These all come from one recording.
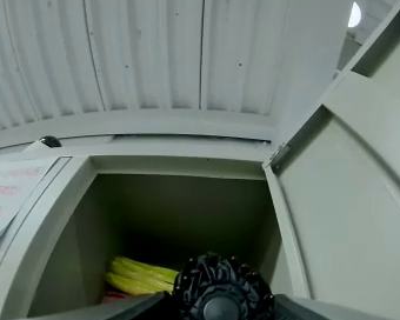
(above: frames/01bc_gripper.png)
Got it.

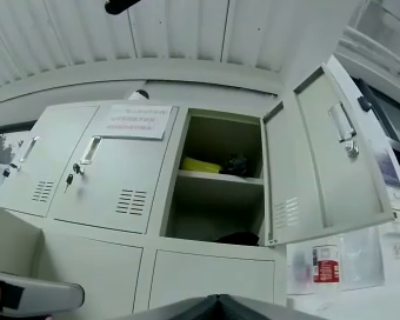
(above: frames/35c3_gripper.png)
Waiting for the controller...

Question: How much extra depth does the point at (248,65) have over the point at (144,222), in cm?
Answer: 102.1

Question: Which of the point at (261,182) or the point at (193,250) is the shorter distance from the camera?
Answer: point at (193,250)

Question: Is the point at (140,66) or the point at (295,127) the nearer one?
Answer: point at (295,127)

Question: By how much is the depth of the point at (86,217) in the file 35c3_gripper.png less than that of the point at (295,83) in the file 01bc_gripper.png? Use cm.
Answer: 46.2

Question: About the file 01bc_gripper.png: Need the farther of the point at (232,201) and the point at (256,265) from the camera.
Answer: point at (256,265)

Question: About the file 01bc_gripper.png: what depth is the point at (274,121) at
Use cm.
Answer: 108.0

